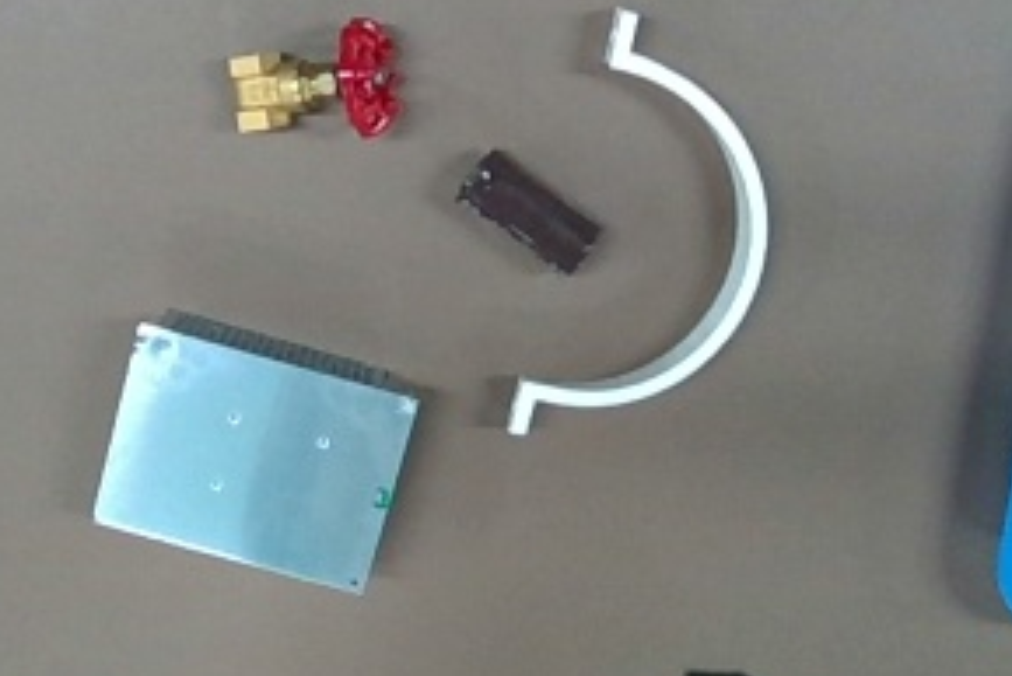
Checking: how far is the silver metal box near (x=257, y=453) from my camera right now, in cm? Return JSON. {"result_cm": 61.5}
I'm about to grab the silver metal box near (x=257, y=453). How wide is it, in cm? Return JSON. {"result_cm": 12.7}
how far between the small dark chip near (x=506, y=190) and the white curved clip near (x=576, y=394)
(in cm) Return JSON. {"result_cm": 10.0}
